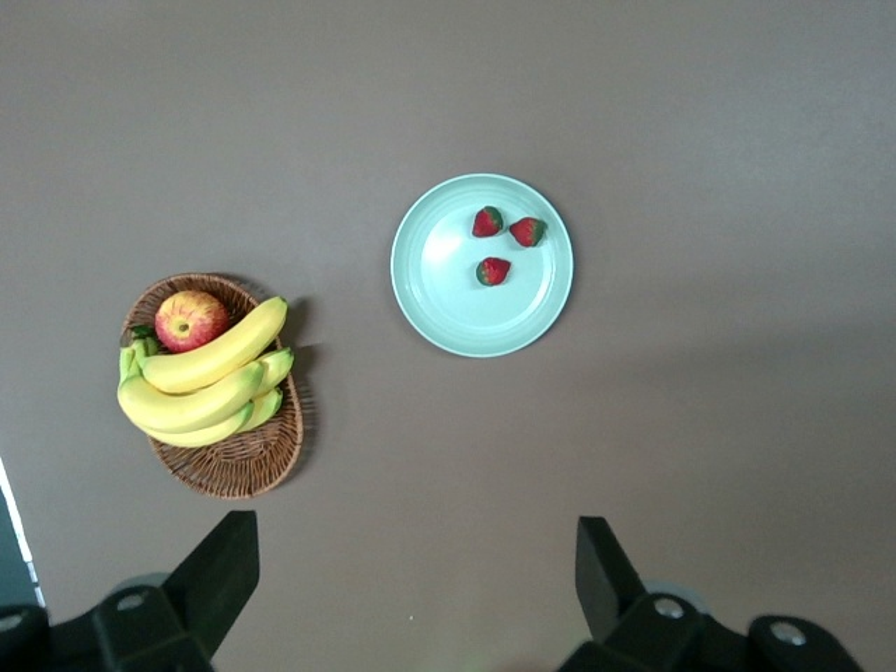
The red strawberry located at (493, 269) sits 448mm from the gripper's fingertips.
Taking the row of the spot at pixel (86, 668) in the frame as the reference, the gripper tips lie above it.
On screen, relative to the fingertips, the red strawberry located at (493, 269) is higher.
